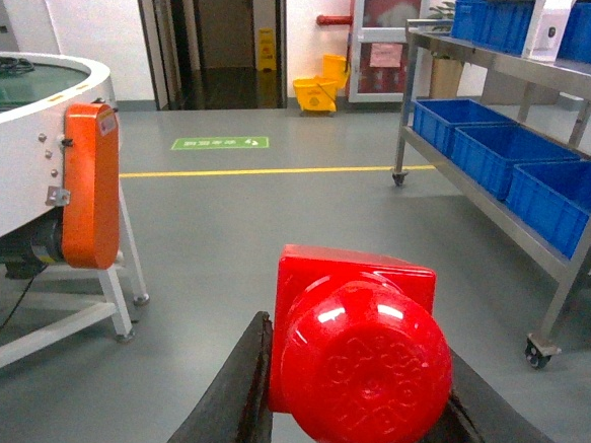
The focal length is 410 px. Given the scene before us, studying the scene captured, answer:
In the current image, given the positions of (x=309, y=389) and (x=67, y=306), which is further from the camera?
(x=67, y=306)

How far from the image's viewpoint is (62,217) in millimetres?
1089

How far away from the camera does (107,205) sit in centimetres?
114.2

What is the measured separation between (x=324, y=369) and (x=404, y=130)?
248.9cm

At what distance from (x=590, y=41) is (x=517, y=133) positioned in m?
0.589

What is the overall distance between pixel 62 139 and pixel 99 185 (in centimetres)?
14.2

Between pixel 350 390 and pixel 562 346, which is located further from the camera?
pixel 562 346

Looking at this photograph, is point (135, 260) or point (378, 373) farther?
point (135, 260)

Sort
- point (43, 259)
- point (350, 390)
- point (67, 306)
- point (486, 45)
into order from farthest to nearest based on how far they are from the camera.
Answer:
point (486, 45) > point (67, 306) > point (43, 259) > point (350, 390)

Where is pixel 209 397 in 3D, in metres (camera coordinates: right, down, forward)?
(-0.015, 0.031, 0.069)

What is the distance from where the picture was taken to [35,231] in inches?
42.27

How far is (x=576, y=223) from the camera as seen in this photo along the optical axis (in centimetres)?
119.1

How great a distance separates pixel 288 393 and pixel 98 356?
5.134ft

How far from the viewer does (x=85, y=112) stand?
3.525ft

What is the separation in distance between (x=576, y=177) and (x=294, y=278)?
1.842 m

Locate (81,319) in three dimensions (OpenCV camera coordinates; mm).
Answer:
(-703, 324, 1328)

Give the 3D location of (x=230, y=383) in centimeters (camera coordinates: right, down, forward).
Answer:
(-1.2, 3.0, 7.3)

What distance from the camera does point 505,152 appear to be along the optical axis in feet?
6.545

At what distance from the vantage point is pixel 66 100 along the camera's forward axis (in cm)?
108.5

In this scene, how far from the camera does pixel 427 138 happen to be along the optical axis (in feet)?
7.163

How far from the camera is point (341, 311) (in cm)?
6.5

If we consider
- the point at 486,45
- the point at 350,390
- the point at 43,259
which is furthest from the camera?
the point at 486,45
